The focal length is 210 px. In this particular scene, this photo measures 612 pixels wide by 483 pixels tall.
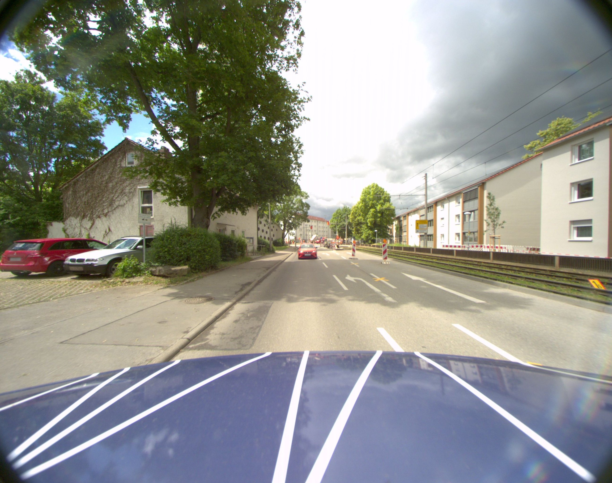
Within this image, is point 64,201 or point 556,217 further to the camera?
point 64,201

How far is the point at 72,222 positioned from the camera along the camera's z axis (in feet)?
53.0

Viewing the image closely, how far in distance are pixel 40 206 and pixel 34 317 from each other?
881 inches

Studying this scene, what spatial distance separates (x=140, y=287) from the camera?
738cm

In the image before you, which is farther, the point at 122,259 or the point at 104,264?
the point at 122,259

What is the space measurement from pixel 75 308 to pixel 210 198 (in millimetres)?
7429

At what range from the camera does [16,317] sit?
15.4 feet

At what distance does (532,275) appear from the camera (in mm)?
9589

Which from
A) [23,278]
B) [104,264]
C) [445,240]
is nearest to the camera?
[104,264]

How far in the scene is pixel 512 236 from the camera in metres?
23.6

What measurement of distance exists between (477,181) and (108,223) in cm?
4216

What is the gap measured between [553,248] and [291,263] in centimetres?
1965

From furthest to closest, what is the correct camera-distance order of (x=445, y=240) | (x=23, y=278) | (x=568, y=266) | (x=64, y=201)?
1. (x=445, y=240)
2. (x=64, y=201)
3. (x=568, y=266)
4. (x=23, y=278)

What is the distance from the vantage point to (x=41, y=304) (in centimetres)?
559

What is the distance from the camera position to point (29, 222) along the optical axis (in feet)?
52.6

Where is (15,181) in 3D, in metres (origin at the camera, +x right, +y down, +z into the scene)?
(-23.82, -5.10, 17.54)

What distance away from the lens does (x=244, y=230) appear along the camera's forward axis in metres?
23.6

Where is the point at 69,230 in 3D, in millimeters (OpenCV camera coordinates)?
(-17901, -991, 16203)

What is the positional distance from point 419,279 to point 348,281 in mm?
2904

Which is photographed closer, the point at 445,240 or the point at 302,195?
the point at 445,240

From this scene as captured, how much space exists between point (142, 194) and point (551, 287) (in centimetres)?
2233

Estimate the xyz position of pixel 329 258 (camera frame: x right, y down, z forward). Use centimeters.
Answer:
(219, 143, 2105)

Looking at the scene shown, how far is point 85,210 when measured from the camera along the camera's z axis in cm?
1589
